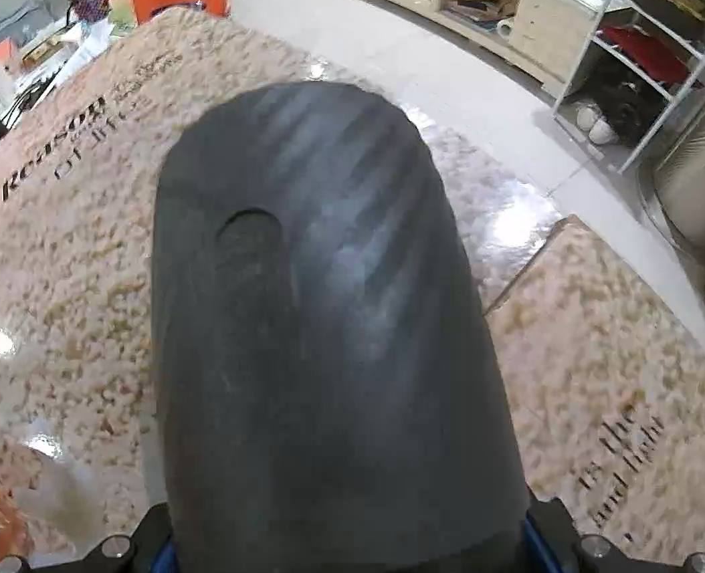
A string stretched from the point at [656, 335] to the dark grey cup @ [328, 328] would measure 0.137 meters.
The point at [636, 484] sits 0.107 meters from the camera.
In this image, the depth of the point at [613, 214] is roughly 0.995 meters.
